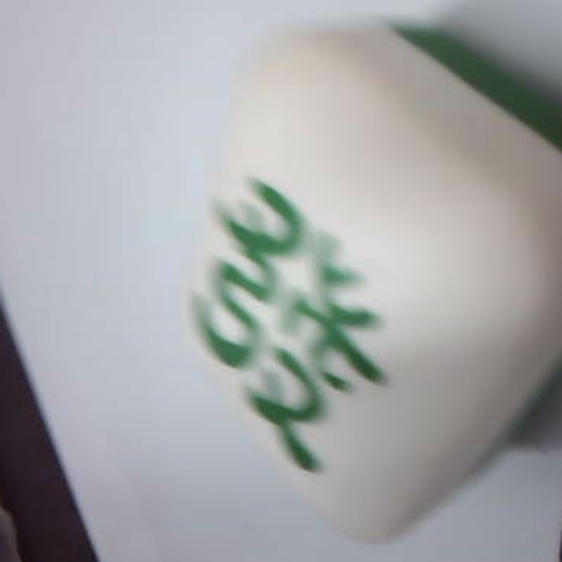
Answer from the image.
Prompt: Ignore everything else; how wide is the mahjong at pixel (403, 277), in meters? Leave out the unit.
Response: 0.08

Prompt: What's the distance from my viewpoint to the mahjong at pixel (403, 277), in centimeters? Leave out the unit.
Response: 12

